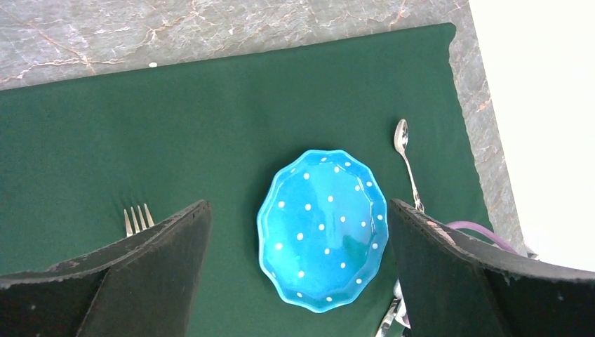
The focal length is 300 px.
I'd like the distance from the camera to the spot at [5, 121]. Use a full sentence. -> The distance between the lens and the spot at [5, 121] is 239 mm.
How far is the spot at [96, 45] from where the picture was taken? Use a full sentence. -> The camera sees the spot at [96, 45] at a depth of 282 mm.
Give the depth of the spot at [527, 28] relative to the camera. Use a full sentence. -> Seen from the camera, the spot at [527, 28] lies at a depth of 584 mm.
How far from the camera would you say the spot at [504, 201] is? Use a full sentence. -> The image puts the spot at [504, 201] at a depth of 650 mm.
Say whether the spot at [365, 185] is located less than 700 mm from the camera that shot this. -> Yep.
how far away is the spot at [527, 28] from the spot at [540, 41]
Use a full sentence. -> Going straight from the spot at [540, 41] to the spot at [527, 28] covers 36 mm.
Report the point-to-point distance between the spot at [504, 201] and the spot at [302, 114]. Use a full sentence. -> The vector from the spot at [504, 201] to the spot at [302, 114] has a length of 530 mm.
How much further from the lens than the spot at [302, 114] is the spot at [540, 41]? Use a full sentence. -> Taking the spot at [302, 114] as the reference, the spot at [540, 41] is farther away by 190 mm.
